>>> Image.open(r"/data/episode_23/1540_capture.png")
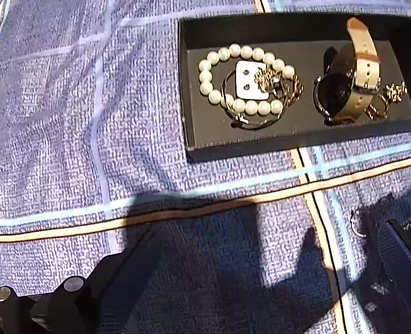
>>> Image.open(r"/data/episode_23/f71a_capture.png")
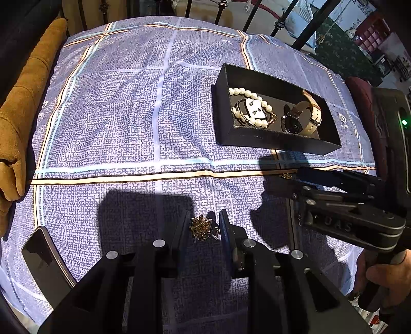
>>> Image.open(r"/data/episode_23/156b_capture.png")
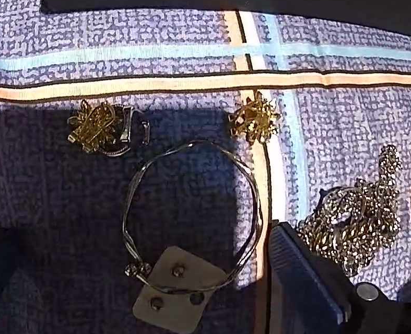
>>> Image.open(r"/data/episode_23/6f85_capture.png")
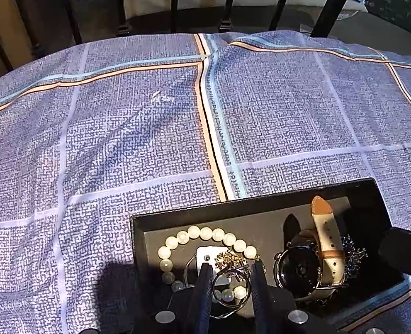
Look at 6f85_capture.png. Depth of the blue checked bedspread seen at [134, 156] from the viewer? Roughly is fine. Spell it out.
nine inches
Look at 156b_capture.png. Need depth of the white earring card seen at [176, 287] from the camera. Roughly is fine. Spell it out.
four inches
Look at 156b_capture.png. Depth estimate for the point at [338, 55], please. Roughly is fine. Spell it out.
five inches
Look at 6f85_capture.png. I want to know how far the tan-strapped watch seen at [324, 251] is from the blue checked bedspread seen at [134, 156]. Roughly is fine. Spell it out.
seven inches
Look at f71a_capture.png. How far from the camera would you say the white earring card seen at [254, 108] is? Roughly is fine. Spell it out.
eight inches
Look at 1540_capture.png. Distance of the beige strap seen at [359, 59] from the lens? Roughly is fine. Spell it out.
six inches
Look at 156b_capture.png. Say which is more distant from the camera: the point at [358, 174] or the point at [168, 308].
the point at [358, 174]
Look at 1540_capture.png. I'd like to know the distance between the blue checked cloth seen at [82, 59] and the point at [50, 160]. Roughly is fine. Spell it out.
four inches
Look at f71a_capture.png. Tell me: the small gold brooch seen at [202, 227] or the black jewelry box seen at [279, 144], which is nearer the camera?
the small gold brooch
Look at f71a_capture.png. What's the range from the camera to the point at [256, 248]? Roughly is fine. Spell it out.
three inches
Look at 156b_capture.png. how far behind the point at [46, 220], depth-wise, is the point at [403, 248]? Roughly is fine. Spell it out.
one inch
